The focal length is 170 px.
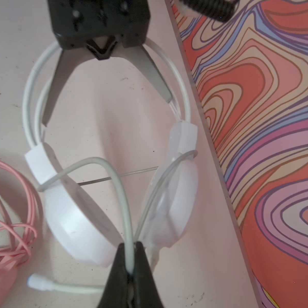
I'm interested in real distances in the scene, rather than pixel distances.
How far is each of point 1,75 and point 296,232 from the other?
2.214ft

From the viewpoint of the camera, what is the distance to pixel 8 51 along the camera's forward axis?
0.301m

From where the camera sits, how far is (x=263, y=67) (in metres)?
0.415

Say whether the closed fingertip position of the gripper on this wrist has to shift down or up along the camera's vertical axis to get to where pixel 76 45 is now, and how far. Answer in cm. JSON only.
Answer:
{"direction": "up", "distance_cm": 12.2}

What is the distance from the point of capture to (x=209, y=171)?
49.0cm

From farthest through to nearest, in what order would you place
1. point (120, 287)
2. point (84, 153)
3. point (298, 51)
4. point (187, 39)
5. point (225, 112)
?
point (187, 39) > point (225, 112) > point (298, 51) > point (84, 153) > point (120, 287)

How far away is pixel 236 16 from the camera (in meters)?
0.438

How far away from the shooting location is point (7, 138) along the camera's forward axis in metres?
0.275

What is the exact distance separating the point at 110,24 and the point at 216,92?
45.2 centimetres

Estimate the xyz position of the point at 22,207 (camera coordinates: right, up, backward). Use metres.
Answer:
(-0.224, -0.086, -0.268)

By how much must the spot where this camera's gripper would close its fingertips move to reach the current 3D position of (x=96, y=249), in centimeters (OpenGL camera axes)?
(-3.1, -2.0, -3.6)

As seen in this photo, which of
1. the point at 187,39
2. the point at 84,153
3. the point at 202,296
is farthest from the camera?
the point at 187,39

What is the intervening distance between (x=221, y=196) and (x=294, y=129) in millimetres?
210

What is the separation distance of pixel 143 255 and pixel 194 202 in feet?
0.298

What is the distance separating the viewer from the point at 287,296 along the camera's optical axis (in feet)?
1.501

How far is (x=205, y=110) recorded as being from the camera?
21.56 inches

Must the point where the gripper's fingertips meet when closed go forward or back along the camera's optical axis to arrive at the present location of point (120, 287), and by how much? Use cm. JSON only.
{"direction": "back", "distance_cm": 3.2}

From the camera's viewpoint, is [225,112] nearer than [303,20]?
No

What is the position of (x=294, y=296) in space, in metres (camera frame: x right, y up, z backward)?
(0.317, -0.305, -0.446)

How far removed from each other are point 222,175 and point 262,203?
0.110m

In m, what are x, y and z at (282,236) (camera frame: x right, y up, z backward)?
(0.291, -0.179, -0.445)

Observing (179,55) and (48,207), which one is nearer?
(48,207)

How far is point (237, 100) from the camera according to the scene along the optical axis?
47.1cm

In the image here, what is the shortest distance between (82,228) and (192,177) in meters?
0.105

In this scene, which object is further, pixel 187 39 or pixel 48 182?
pixel 187 39

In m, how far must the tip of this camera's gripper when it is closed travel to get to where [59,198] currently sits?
0.077

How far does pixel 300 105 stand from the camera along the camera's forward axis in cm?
38.1
